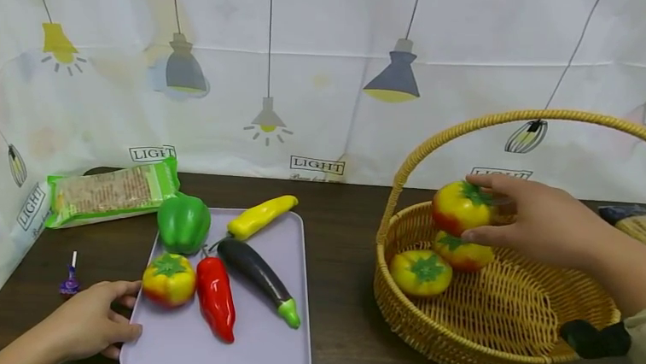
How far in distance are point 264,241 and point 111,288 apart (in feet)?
0.738

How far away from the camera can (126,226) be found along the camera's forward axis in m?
0.619

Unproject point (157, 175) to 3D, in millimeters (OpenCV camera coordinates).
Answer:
(-281, -14, 689)

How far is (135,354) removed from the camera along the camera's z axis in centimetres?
43.5

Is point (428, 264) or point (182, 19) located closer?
point (428, 264)

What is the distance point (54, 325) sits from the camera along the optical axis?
365 mm

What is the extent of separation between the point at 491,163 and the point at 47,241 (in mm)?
714

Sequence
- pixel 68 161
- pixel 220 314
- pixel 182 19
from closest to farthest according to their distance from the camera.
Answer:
pixel 220 314 → pixel 182 19 → pixel 68 161

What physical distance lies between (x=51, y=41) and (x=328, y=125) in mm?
432

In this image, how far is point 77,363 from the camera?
0.414 metres

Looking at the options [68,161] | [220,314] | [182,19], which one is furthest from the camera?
[68,161]

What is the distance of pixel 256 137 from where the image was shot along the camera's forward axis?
0.698m

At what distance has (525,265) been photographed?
610 millimetres

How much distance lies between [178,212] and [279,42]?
0.287 meters

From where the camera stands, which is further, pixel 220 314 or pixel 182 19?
pixel 182 19

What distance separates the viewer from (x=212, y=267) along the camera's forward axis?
1.715 ft

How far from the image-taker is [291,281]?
1.760ft

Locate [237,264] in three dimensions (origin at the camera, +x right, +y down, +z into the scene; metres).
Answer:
(-0.112, 0.121, 0.540)

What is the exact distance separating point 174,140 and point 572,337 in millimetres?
619

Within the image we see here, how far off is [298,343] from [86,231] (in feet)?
1.262

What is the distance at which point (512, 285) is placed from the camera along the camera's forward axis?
1.914ft

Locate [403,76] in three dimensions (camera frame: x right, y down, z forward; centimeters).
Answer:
(10.2, -15.2, 60.0)
